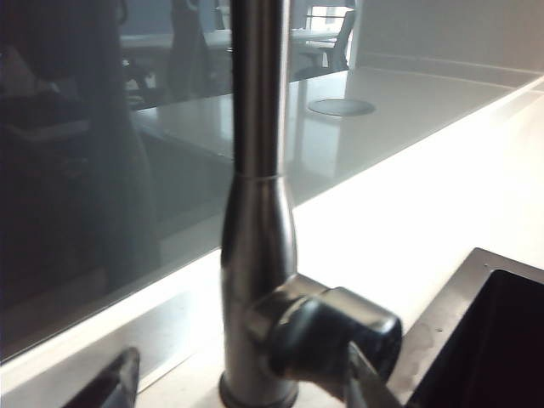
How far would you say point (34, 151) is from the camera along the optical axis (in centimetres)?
17.7

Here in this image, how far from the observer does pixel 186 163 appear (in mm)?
242

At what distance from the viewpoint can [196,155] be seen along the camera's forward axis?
0.808 feet

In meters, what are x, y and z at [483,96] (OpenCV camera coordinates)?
(0.362, -0.193, 0.688)

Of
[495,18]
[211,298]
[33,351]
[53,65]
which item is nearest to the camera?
[53,65]

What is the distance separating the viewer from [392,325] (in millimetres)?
164

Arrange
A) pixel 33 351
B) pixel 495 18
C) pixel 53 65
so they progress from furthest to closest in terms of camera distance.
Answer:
pixel 495 18 → pixel 33 351 → pixel 53 65

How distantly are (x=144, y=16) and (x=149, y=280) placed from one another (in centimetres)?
15.2

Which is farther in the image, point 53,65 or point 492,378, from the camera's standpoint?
point 492,378

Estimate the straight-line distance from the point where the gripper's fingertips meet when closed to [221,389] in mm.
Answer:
157

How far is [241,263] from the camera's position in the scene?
0.183m

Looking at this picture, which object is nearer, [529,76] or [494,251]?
[494,251]

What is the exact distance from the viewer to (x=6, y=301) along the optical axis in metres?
0.189

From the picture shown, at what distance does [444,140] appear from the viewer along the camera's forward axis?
1.833ft

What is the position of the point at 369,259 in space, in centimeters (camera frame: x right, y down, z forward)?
(8.3, 5.0, 35.5)

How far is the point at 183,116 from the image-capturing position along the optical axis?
0.230m

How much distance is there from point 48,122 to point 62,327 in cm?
11.0

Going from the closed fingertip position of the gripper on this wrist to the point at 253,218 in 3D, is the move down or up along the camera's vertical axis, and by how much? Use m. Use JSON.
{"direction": "up", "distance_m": 0.032}

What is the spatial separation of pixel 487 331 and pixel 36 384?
1.160 feet

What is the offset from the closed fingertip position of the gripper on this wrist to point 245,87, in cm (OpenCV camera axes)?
(-0.4, -8.5, 5.9)

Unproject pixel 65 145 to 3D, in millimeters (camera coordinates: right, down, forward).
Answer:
(-102, -28, 185)

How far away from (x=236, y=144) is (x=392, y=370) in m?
0.121

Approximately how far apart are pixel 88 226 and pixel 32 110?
0.211ft

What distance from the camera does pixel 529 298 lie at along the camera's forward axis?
335mm

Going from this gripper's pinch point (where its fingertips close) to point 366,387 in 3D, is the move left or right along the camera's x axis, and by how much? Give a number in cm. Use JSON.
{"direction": "right", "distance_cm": 2.8}

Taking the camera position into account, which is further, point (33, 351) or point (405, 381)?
point (405, 381)

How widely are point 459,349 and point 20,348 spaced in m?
0.298
